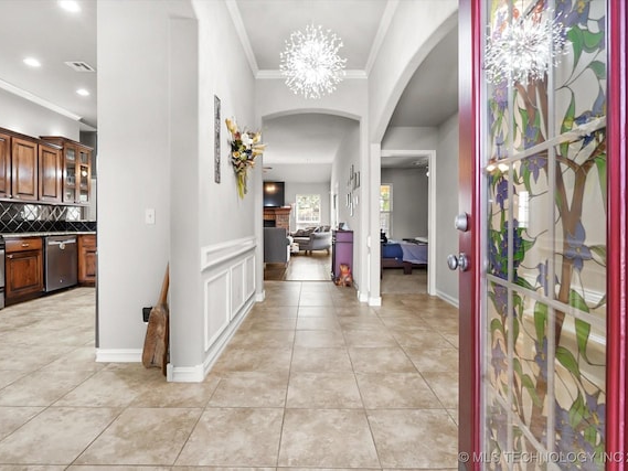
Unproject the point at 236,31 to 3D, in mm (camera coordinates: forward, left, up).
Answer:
(3370, 753, 1980)

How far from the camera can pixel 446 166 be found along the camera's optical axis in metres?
5.02

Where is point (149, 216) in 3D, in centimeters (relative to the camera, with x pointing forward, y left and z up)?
(255, 122, 14)

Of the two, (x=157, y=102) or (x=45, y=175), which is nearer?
(x=157, y=102)

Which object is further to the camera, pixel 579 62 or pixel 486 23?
pixel 486 23

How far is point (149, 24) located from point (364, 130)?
9.09 ft

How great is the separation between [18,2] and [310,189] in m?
11.2

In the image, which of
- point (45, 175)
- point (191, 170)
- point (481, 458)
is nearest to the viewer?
point (481, 458)

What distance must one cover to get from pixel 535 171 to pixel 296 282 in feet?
17.4

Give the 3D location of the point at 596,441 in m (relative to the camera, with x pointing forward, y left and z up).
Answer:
(0.69, -0.54, -0.40)

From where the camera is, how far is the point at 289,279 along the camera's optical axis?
20.9 ft

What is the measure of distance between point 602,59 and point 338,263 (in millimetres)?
5383

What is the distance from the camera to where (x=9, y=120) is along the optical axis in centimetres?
494

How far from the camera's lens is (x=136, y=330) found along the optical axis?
8.49 feet

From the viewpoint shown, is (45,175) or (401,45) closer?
(401,45)

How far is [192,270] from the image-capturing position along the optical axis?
225 centimetres

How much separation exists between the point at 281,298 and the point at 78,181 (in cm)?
412

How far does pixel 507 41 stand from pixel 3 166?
5.79 metres

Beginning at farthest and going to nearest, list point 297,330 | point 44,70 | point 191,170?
1. point 44,70
2. point 297,330
3. point 191,170

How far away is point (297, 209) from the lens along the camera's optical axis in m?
13.9

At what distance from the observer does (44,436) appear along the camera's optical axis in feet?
5.40

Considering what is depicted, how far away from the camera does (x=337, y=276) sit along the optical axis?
5957mm

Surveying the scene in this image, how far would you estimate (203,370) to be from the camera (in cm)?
230
